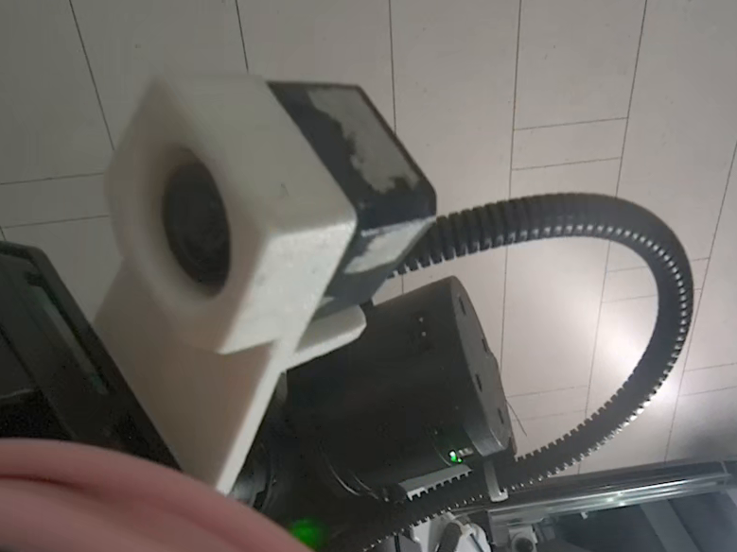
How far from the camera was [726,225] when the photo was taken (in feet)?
2.440

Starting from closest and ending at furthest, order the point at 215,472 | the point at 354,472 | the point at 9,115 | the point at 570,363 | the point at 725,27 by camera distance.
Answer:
the point at 215,472 → the point at 354,472 → the point at 9,115 → the point at 725,27 → the point at 570,363

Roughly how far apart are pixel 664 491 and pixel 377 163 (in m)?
0.915

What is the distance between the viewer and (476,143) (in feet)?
2.199

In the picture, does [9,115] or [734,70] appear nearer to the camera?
[9,115]

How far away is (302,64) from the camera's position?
2.041ft

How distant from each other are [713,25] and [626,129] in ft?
0.368

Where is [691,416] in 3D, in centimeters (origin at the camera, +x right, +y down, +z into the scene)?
(45.6, 18.8, 85.2)

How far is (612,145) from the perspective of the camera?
689 mm

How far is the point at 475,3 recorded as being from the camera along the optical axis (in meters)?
0.620

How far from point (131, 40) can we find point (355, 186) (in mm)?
559

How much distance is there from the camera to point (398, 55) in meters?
0.630

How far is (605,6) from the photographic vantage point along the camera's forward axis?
2.079 feet

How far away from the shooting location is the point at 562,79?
0.655 m

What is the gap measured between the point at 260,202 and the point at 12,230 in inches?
25.28

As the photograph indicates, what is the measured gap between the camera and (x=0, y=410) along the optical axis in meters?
0.122

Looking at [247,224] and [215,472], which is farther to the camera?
[215,472]

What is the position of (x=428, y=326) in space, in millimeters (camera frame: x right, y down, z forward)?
(18, 16, 197)

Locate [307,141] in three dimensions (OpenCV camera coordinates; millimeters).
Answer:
(-9, -19, 107)

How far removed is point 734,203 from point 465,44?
14.36 inches

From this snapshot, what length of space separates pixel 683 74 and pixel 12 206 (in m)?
0.664

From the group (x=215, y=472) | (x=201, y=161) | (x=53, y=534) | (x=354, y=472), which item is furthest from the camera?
(x=354, y=472)
